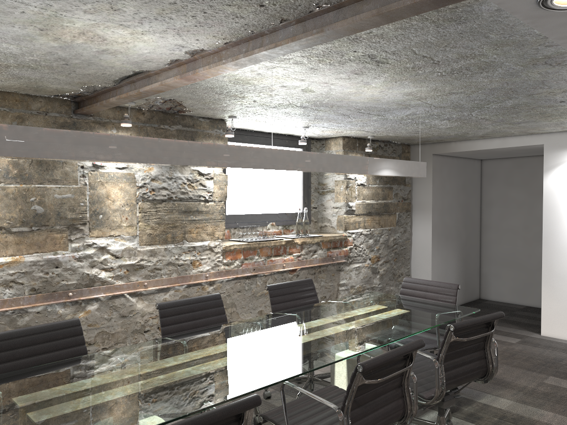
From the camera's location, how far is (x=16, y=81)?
282cm

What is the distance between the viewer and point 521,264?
21.9 ft

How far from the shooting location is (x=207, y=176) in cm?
413

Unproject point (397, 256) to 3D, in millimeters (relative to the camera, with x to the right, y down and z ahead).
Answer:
(1429, 550, 6136)

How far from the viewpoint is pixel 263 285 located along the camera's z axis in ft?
15.0

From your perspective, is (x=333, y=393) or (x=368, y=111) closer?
(x=333, y=393)

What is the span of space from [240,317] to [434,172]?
321 centimetres

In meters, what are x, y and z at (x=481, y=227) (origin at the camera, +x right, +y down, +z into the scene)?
(2.85, 0.22, 7.08)

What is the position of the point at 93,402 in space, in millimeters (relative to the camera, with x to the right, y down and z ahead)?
(-720, 718, 1859)

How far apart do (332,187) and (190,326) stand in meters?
2.89

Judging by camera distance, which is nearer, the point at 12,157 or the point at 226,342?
the point at 12,157

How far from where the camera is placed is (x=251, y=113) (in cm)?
393

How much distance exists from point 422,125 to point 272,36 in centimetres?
297

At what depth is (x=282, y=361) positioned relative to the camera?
2318 millimetres

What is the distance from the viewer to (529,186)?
6589mm

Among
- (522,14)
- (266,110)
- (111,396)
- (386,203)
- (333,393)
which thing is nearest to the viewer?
(522,14)

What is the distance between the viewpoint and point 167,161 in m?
2.15

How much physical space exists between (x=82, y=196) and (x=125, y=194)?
33cm

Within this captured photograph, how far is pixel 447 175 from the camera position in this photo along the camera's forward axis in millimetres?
6389

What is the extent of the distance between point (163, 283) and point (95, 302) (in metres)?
0.53

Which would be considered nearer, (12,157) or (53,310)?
(12,157)

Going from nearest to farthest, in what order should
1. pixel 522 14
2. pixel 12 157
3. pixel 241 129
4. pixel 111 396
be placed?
pixel 522 14
pixel 12 157
pixel 111 396
pixel 241 129

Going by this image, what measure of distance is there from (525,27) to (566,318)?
13.5 feet
